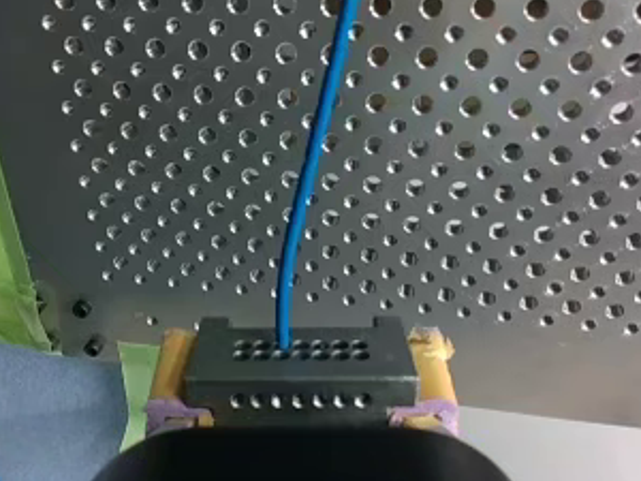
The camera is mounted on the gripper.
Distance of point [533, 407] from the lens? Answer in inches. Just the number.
14.3
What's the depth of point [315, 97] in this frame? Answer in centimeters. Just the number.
28.7
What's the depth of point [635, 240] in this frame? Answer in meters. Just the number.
0.302
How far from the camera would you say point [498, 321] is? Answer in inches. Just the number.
13.2
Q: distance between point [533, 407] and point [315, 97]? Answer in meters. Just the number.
0.212
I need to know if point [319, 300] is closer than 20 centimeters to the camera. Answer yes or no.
no
